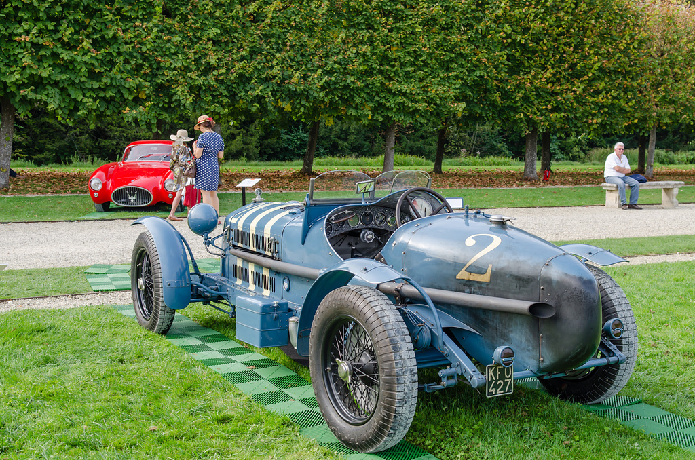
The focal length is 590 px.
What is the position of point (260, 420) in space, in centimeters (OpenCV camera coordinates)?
(-49, 107, 331)

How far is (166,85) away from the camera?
15.3m

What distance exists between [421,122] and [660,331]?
1511 cm

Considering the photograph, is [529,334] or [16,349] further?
[16,349]

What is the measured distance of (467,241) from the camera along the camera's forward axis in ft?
10.6

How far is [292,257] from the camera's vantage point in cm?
428

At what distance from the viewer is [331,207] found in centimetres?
423

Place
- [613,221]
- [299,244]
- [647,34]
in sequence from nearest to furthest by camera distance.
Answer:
1. [299,244]
2. [613,221]
3. [647,34]

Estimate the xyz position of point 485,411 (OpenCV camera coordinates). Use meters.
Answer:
(0.80, 1.06, 3.42)

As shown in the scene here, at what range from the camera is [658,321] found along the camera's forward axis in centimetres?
525

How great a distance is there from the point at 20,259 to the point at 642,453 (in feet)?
25.4

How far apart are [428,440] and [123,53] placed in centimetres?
1420

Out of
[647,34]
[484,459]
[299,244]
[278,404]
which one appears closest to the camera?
[484,459]

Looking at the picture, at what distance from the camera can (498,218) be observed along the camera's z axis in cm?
333

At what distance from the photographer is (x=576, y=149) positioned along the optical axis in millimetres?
45094

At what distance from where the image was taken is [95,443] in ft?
9.89

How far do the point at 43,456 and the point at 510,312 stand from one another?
2407mm

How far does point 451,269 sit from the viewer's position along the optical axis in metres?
3.21

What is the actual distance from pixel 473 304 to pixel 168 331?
9.97 feet

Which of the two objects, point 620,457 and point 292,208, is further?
point 292,208

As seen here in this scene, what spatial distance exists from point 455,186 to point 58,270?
1409 cm

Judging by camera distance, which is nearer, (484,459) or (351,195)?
(484,459)

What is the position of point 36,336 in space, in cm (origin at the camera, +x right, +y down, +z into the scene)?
(-244, 84, 461)
